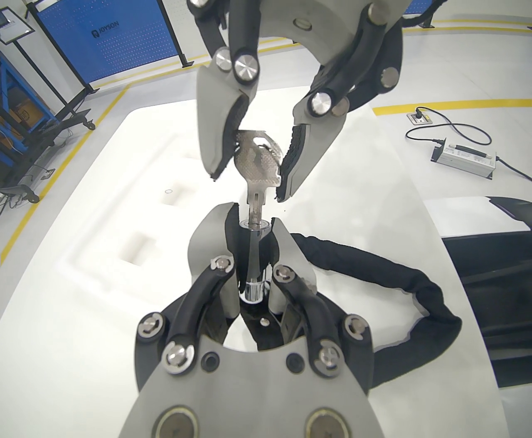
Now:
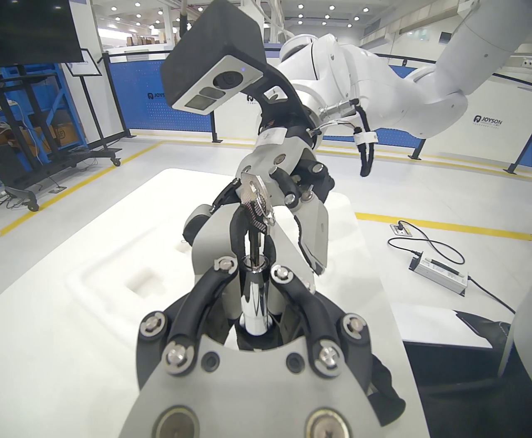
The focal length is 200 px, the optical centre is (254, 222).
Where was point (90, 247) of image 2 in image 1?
[77, 225]
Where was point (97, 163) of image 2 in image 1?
[73, 133]
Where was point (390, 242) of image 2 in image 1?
[408, 135]
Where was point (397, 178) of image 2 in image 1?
[410, 55]
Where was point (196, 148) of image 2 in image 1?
[168, 81]
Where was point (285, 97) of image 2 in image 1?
out of view
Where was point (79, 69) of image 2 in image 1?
[8, 33]
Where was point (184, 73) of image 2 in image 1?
out of view
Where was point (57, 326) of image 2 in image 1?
[70, 314]
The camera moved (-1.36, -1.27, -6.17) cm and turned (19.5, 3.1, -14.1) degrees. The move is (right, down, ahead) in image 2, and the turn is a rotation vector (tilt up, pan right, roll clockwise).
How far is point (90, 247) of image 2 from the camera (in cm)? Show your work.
Match in image 1: (77, 225)
Lens distortion: too large to triangulate
Estimated depth ≈ 36.2 cm
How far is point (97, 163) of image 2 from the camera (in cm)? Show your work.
Match in image 1: (73, 133)
Lens distortion: too large to triangulate
Estimated depth ≈ 233.0 cm
